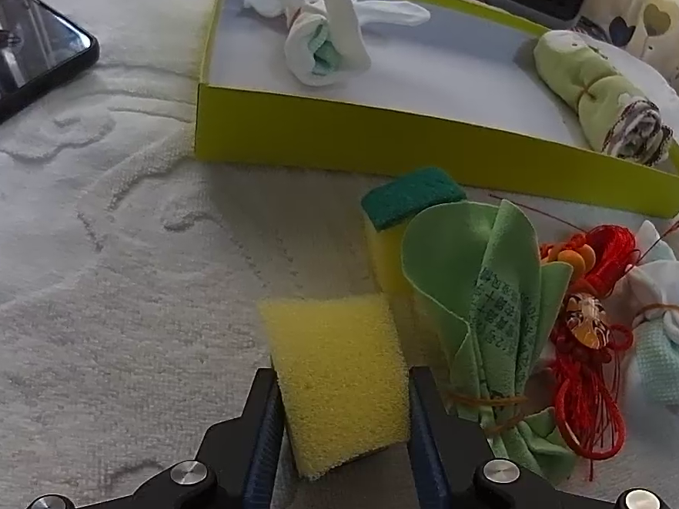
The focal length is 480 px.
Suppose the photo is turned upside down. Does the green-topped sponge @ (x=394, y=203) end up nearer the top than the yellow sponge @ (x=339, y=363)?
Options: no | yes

no

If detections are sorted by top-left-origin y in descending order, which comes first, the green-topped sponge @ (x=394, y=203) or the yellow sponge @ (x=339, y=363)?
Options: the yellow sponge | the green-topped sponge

the yellow sponge

